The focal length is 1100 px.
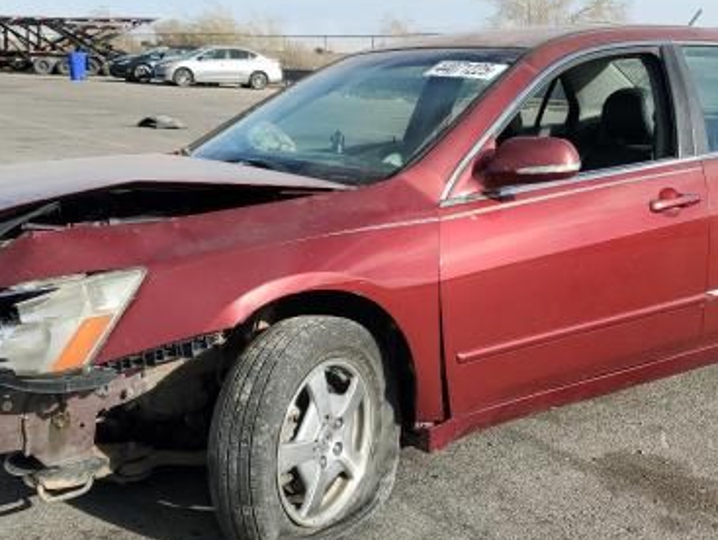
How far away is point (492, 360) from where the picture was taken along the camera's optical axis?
3796 mm

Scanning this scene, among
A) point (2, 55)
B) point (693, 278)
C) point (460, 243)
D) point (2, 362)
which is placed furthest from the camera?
point (2, 55)

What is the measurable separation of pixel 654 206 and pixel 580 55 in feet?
2.13

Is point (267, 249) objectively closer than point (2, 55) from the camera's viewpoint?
Yes

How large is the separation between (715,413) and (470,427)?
1445 mm

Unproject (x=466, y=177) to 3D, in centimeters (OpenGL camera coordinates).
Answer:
(37, 32, -377)

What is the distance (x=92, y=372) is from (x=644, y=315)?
7.05ft

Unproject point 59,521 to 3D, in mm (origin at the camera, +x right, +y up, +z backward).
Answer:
(-986, -830, -3696)

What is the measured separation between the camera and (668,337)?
171 inches

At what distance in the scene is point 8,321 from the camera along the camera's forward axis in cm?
311

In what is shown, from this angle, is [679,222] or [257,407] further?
[679,222]

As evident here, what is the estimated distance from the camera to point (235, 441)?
321cm

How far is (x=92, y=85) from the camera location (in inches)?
1450

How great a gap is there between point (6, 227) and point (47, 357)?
1.79 feet

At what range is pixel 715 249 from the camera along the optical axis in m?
4.38

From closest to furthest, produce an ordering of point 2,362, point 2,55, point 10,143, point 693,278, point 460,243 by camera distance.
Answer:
point 2,362 → point 460,243 → point 693,278 → point 10,143 → point 2,55

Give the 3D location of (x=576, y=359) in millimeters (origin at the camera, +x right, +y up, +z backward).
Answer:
(803, -329, -4038)

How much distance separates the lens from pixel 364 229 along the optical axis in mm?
3507

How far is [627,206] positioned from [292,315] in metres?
1.40

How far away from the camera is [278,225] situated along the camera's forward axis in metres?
3.40

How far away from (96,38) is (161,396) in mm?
45324

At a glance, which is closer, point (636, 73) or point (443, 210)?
point (443, 210)

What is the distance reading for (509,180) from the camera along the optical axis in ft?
12.3
